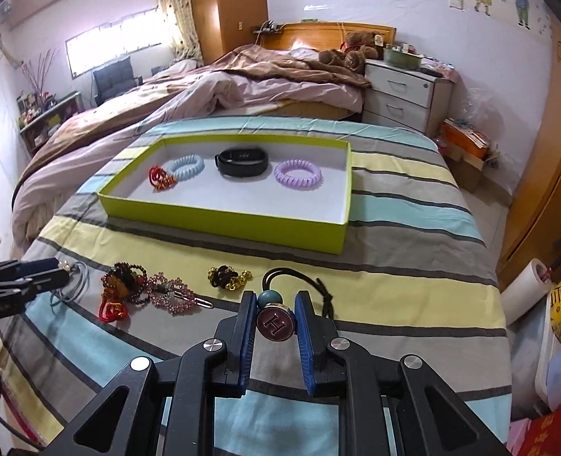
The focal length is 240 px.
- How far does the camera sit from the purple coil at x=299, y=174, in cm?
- Depth: 28.0 cm.
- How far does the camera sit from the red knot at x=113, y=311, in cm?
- Depth: 14.7 cm.
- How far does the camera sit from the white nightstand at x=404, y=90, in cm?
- Depth: 93.5 cm.
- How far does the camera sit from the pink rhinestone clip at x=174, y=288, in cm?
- Depth: 16.5 cm.
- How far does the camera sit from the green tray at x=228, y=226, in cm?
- Depth: 20.0 cm.
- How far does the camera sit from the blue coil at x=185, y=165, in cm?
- Depth: 31.4 cm.
